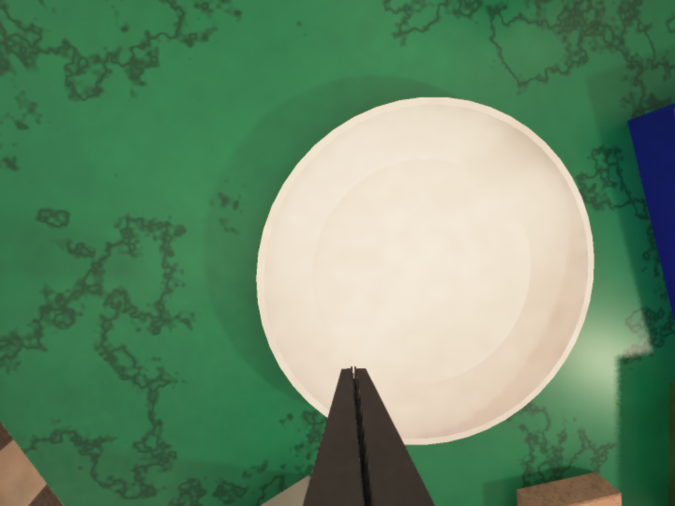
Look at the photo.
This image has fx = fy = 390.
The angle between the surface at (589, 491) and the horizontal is 90°.
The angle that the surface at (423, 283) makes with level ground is 0°.
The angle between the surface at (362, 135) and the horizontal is 33°.
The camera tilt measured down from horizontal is 80°.
